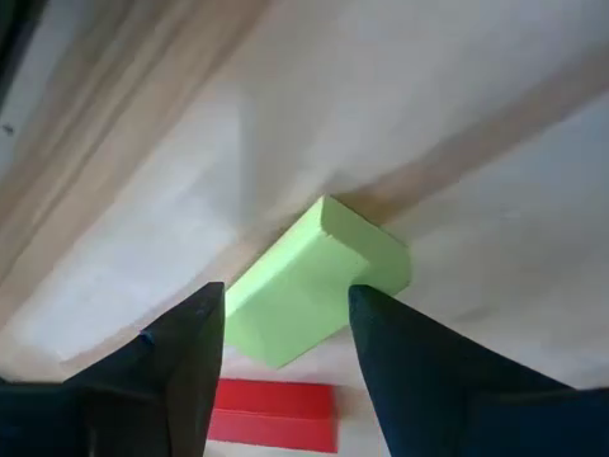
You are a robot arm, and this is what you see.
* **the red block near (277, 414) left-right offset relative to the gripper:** 0.003 metres to the left
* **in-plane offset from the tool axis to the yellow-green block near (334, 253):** 0.009 metres to the right; 0.015 metres up
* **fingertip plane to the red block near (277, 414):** 0.034 metres
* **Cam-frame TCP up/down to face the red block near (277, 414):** down
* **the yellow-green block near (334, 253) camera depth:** 0.103 metres
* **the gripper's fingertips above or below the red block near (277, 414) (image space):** above
